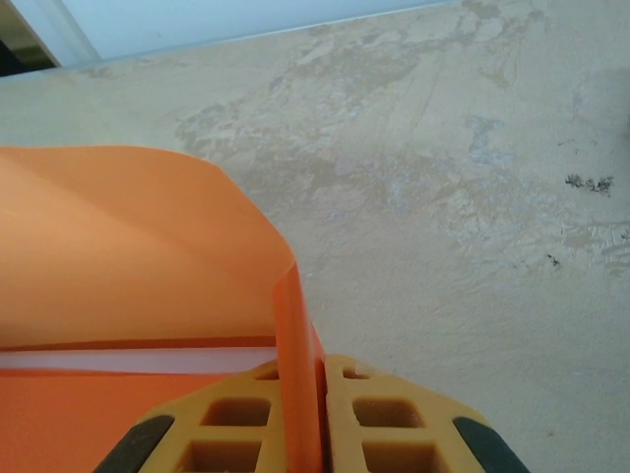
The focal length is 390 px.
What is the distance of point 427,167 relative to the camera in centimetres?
31.3

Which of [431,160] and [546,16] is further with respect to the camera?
[546,16]

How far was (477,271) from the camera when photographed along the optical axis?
260mm

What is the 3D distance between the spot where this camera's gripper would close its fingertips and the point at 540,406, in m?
0.183

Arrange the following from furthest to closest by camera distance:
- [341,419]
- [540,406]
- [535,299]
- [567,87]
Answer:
[567,87] > [535,299] > [540,406] > [341,419]

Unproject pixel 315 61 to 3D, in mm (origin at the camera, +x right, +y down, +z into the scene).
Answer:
(3, -184, 412)

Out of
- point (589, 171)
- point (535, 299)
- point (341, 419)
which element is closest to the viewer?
point (341, 419)

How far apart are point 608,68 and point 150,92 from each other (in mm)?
453

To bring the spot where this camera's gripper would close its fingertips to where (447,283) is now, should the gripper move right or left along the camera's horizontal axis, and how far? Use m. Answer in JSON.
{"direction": "right", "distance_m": 0.089}

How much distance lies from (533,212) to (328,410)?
0.265 meters

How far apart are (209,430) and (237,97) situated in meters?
0.387

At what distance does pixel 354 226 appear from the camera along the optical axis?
29.4 centimetres

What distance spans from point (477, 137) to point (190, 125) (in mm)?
271

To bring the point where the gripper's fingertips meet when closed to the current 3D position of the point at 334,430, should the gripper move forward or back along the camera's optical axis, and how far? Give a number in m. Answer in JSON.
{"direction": "back", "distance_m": 0.033}

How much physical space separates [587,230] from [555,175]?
49 millimetres

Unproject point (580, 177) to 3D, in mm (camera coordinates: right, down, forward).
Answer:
(198, -42, 284)

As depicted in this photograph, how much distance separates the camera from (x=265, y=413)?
0.237ft

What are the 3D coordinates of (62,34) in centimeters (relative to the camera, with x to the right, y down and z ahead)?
(-34.6, -27.5, 53.2)

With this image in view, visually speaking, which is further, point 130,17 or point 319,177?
point 130,17

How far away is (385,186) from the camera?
309 millimetres

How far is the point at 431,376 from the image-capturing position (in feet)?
0.753

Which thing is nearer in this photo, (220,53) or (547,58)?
(547,58)

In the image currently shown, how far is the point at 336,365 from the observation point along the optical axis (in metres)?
0.085

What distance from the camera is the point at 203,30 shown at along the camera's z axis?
52.2 centimetres

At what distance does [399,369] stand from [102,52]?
58.5cm

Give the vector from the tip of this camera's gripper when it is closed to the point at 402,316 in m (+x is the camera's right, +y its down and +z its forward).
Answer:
(0.057, 0.020, 0.158)

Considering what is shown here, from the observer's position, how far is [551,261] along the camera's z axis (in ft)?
0.835
